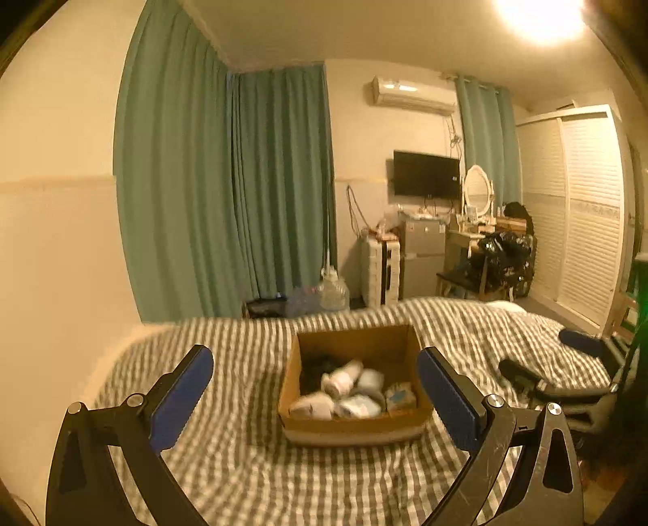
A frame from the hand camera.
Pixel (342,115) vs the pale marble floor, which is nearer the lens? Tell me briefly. I can't spot any pale marble floor.
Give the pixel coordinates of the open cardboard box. (389,344)
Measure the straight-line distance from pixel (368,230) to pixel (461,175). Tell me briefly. Measured point to point, pixel (368,230) and pixel (461,175) are 1.21 m apart.
